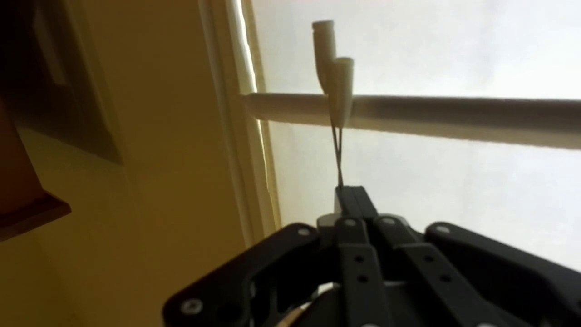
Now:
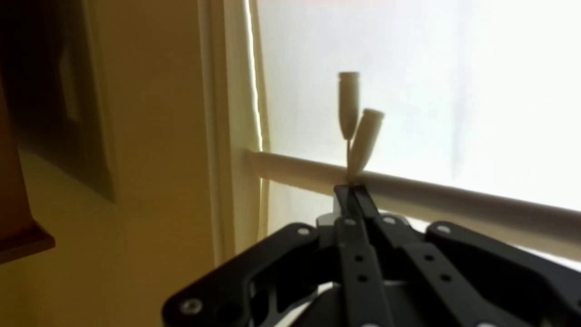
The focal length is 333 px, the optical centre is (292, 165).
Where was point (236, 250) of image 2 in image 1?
[257, 192]
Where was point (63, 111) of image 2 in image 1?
[48, 77]
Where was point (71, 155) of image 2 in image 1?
[65, 123]
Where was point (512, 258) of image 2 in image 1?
on the gripper
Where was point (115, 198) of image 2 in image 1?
[120, 159]
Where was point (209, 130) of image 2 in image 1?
[214, 68]
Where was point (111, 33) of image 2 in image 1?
out of view
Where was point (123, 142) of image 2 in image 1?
[120, 97]
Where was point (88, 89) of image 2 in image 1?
[70, 48]
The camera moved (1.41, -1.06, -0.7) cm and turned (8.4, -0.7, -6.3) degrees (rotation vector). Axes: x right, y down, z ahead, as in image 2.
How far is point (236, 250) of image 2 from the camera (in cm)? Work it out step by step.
In image 1: (257, 192)
Lens distortion: small
Corrected for the turn = (257, 192) rotated by (-8.4, 0.7, 6.3) degrees = (255, 238)
Parallax in x = 255 - 236 = 19 px
Pixels from centre = 255 - 292 = -37 px
Depth = (focal length · move right - pixels from centre · move ahead) / parallax = (333 · 1.41 - (-37) · (-0.7)) / 19 = (469.53 - 25.9) / 19 = 443.63 / 19 = 23.3 cm
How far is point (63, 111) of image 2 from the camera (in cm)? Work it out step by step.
In image 1: (48, 77)
Lens distortion: small
Corrected for the turn = (48, 77) rotated by (-8.4, 0.7, 6.3) degrees = (70, 103)
Parallax in y = 103 - 111 = -8 px, too small to triangulate
Depth ≈ 47.3 cm
